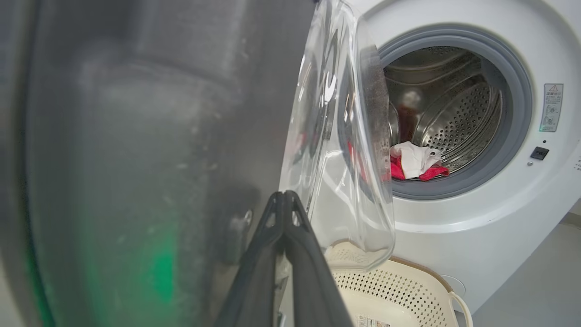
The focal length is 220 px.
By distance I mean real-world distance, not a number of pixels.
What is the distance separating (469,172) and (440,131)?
0.941 ft

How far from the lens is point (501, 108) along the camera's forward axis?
1.253ft

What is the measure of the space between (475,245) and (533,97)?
30.6cm

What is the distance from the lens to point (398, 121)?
27.55 inches

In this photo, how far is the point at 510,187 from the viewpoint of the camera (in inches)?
15.65

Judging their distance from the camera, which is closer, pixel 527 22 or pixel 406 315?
pixel 527 22

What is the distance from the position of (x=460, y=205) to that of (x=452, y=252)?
11.2 centimetres

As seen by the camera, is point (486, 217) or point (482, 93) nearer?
point (486, 217)

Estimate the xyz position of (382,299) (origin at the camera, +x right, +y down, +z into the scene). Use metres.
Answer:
(0.239, 0.360, 0.553)

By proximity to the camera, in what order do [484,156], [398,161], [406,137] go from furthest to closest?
[406,137] → [398,161] → [484,156]

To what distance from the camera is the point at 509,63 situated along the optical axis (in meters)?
0.329

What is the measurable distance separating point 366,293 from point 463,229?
0.935 ft

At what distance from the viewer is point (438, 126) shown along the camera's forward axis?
66.8cm

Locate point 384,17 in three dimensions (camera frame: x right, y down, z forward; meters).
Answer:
(0.162, -0.243, 0.367)

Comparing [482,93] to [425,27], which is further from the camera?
[482,93]

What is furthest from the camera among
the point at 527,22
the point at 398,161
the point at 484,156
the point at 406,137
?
the point at 406,137

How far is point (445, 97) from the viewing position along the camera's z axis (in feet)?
2.041

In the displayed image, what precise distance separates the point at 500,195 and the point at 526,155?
0.088m

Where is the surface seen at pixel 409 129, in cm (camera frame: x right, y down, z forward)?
(38.4, -9.5, 70.0)

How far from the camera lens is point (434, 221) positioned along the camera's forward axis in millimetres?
479

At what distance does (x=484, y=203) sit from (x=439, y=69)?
371 millimetres

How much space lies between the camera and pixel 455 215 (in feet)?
1.499

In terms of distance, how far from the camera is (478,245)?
44.5 centimetres
